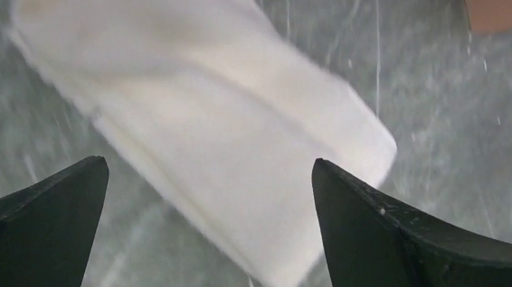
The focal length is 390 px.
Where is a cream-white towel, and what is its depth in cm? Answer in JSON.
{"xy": [144, 32], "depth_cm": 27.8}
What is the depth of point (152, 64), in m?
0.281
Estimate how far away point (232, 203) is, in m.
0.311
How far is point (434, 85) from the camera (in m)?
0.395
